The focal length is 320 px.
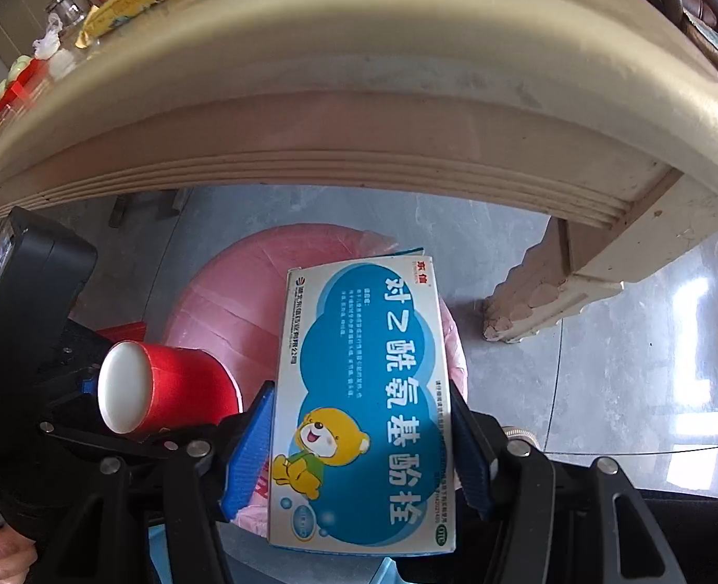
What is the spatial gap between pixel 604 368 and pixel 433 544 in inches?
21.73

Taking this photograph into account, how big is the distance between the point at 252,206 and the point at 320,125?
1.777 ft

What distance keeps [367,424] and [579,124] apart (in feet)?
0.41

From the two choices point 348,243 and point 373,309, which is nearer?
point 373,309

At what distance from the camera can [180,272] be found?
58.8 centimetres

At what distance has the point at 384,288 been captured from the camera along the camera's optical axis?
0.12 meters

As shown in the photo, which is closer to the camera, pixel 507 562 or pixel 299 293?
pixel 507 562

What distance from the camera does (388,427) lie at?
0.308 feet

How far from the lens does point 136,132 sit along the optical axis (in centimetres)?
11.8

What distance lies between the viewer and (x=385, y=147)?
13.3 cm

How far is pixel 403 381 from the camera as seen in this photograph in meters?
0.10

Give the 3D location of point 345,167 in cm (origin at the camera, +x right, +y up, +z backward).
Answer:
(-0.7, 6.5, -16.0)

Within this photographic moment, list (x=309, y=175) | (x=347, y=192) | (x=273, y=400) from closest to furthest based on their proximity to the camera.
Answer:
(x=273, y=400) < (x=309, y=175) < (x=347, y=192)

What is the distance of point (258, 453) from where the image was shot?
3.50 inches

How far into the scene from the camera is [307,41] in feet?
0.24

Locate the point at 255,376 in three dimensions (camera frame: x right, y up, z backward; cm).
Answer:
(-13.5, -10.9, -39.3)

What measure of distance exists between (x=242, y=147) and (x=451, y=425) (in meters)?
0.16

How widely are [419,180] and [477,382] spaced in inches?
15.41

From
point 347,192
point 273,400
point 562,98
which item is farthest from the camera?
point 347,192

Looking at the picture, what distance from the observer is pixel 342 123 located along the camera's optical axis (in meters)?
0.12

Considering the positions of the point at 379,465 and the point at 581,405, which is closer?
the point at 379,465

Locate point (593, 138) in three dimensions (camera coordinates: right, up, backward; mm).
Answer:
(88, 59, -86)

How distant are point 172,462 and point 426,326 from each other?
0.09 metres
